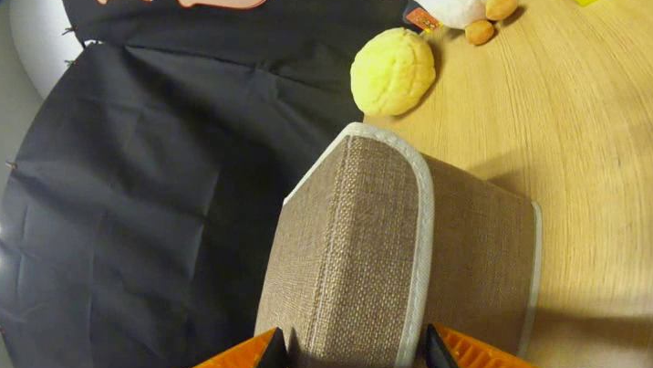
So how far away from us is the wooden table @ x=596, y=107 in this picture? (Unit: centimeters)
15.9 centimeters
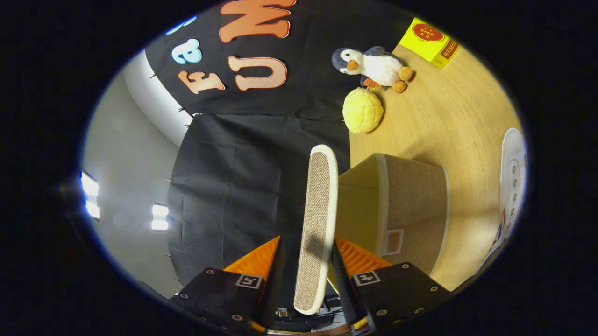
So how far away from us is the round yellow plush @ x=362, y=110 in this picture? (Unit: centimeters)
39.9 centimeters
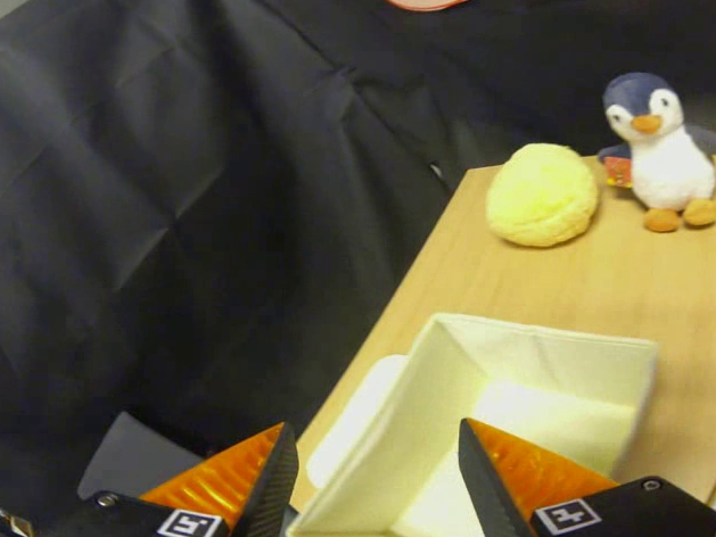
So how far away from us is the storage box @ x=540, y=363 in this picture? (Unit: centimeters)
27.8 centimeters
